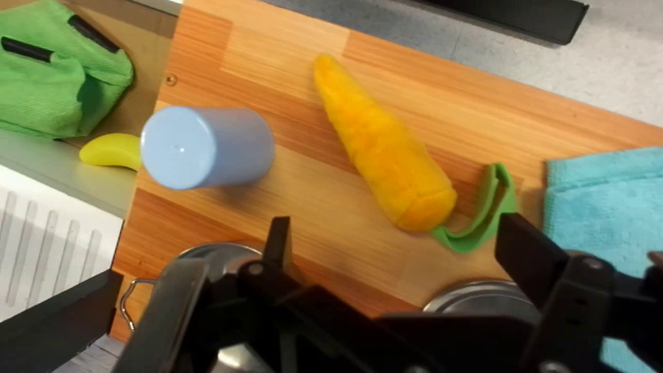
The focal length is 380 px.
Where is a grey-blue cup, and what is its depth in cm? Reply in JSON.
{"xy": [206, 147], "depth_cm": 17.5}
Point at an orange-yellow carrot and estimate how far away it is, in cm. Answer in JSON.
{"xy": [385, 155], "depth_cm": 19.3}
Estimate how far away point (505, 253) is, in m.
0.144
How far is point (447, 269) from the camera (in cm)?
22.7
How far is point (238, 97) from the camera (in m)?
0.246
